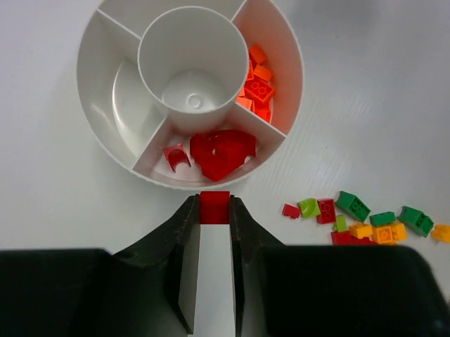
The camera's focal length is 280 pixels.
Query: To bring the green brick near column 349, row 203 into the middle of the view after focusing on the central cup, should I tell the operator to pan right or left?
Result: right
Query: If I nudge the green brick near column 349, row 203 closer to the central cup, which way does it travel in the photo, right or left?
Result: left
